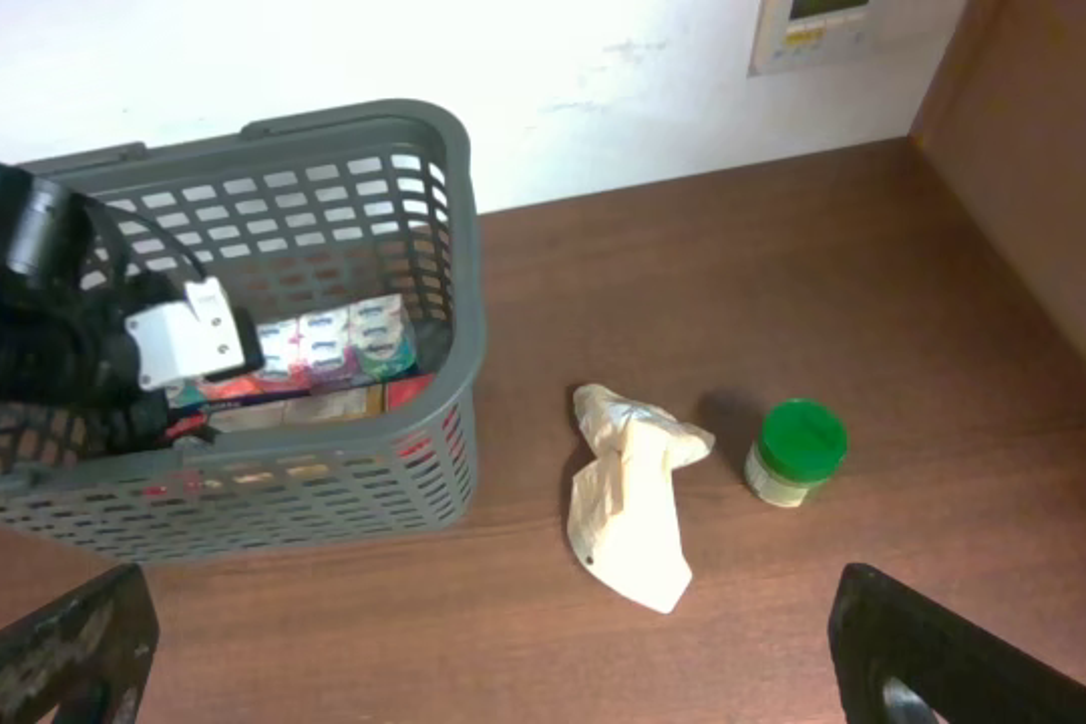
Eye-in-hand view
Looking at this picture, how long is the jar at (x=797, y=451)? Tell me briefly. close to 97 millimetres
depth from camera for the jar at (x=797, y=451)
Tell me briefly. Maybe 519 millimetres.
